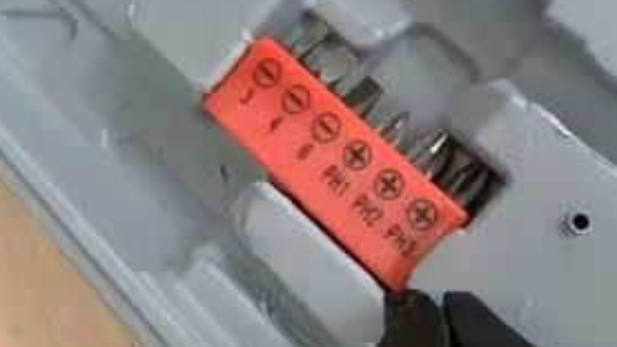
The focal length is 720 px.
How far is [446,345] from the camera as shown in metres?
0.08

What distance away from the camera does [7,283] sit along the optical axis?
5.86 inches

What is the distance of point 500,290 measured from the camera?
109 mm

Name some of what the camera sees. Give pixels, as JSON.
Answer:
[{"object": "red bit holder", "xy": [337, 159]}]

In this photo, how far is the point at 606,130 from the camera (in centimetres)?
11.2

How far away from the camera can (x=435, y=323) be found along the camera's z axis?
9.1 centimetres

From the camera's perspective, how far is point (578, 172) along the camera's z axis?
108mm
